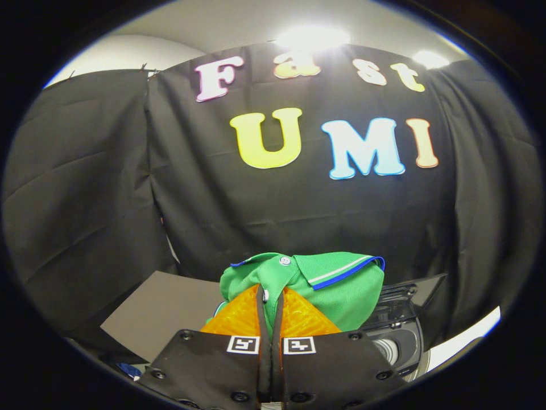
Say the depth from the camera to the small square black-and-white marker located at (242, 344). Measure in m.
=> 0.056
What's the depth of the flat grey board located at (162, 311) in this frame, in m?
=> 0.295
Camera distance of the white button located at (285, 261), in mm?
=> 158
